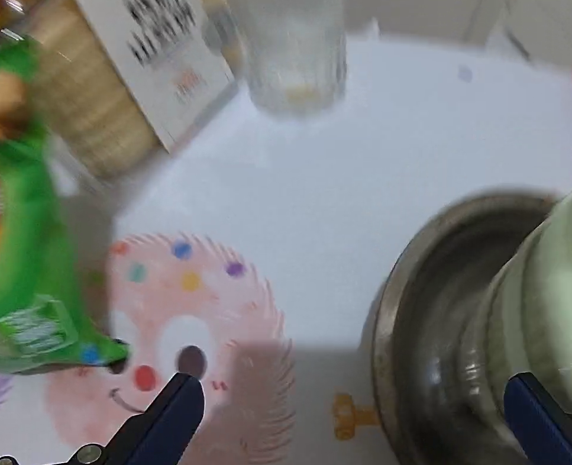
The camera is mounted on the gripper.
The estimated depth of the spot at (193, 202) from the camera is 243 mm.
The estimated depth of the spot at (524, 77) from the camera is 293 mm.
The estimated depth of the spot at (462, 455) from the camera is 152 mm.
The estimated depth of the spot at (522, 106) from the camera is 274 mm.
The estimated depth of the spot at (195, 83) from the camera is 246 mm.
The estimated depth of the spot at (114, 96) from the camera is 205 mm.
